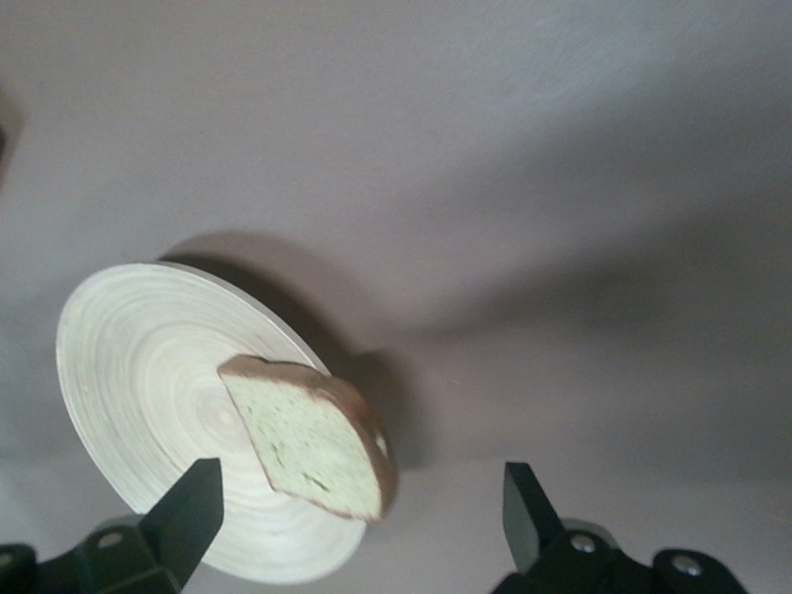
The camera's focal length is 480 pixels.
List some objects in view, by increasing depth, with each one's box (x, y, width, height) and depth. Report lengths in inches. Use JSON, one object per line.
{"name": "bread slice", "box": [218, 355, 179, 167], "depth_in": 12.2}
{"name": "white round plate", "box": [57, 264, 308, 320], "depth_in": 15.6}

